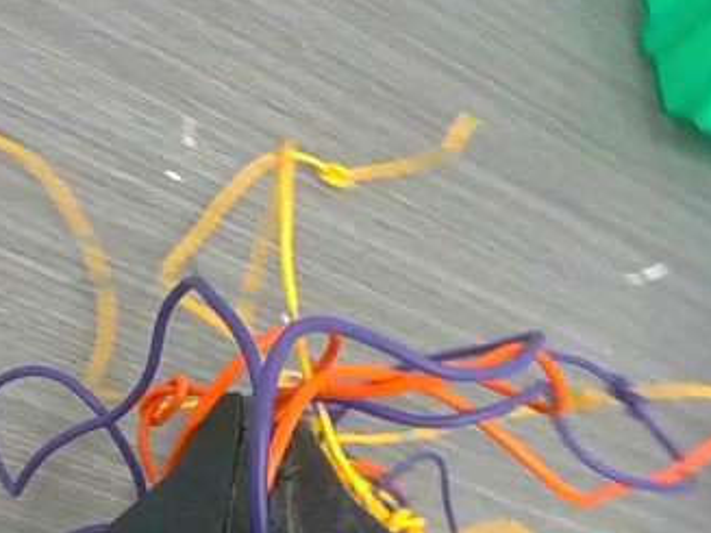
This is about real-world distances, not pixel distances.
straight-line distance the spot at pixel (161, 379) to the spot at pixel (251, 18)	13.8 cm
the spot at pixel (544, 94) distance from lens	38.4 cm
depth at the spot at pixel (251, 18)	32.7 cm
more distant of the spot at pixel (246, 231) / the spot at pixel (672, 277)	the spot at pixel (672, 277)
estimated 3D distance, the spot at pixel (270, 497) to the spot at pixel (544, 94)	30.5 cm
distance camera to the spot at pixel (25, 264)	25.1 cm
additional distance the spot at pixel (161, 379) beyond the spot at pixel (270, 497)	14.9 cm
